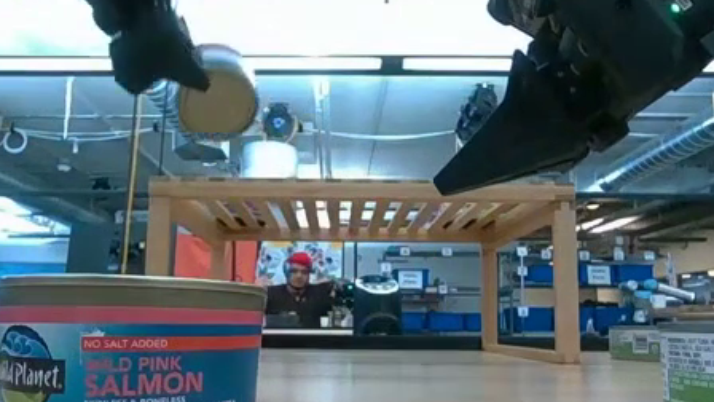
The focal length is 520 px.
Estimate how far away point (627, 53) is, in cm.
19.0
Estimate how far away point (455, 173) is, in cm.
28.8
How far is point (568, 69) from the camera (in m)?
0.245
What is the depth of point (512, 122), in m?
0.274
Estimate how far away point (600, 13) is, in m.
0.192
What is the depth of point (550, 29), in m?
0.289
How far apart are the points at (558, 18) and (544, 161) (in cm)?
7.7
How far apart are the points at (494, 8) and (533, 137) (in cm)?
9.4
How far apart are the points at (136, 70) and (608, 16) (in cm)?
30.5
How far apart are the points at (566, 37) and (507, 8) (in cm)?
7.2
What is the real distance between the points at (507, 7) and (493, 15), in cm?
1.5
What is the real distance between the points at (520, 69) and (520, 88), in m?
0.012
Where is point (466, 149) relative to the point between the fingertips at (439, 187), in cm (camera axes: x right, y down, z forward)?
1.2, -1.9, -1.5
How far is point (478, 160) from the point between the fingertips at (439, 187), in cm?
2.8
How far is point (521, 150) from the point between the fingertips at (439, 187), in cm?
4.9
